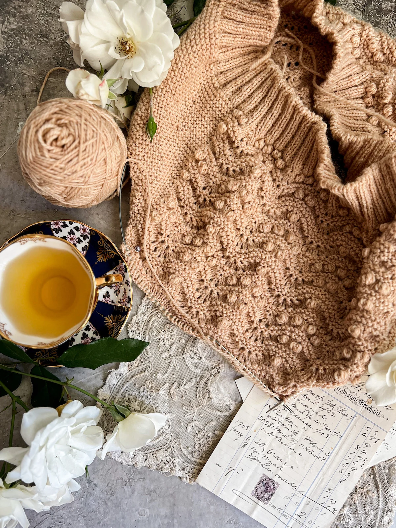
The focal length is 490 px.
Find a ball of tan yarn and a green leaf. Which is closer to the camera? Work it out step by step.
Ball of tan yarn: at (72, 152), depth ≈ 40.4 cm
Green leaf: at (102, 353), depth ≈ 45.1 cm
Comparison: 40.4 < 45.1
Closer to the camera: ball of tan yarn
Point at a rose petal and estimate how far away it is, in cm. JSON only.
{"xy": [150, 63], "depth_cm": 43.1}
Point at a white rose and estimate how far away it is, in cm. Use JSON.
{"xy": [133, 432], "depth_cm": 44.8}
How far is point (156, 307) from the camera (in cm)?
49.9
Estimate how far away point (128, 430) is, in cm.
44.9
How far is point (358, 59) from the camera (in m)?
0.49
